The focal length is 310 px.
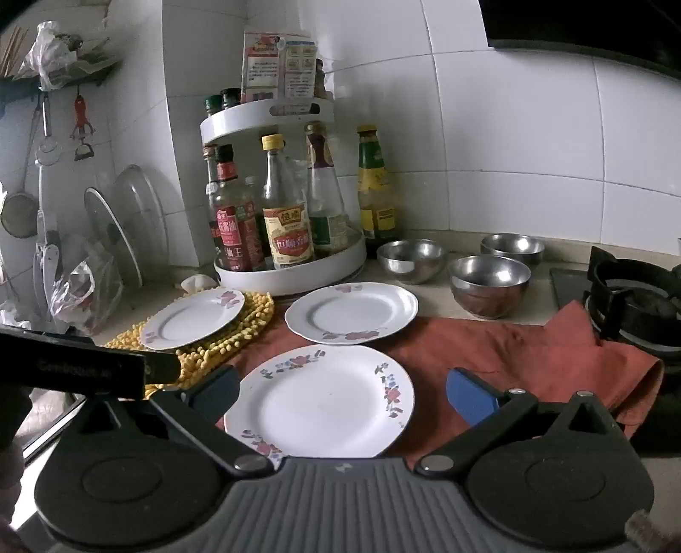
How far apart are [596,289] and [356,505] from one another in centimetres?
42.4

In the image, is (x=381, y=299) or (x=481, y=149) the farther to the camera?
(x=481, y=149)

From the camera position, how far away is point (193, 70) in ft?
1.640

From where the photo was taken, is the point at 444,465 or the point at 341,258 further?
the point at 341,258

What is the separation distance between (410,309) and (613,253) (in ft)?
1.515

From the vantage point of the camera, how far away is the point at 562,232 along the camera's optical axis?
51.0cm

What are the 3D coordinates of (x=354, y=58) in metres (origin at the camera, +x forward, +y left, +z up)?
(0.541, -0.024, 0.509)

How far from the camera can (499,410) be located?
75 mm

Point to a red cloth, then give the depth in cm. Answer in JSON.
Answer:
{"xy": [511, 345], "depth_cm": 32.4}

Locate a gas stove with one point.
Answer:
[634,298]

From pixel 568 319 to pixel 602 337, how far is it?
1.99 inches

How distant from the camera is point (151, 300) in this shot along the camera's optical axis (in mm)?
607

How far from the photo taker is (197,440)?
0.062m

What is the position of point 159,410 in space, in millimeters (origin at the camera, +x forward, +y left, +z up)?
(72, 50, -31)

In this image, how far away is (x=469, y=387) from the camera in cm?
11.1

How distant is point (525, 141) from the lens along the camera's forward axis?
1.552 feet

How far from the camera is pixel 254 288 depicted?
0.499m

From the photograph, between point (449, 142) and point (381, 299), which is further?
point (449, 142)

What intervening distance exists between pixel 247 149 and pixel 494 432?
2.167ft

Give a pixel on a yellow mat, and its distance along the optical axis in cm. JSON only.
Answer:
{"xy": [221, 346], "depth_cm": 38.1}
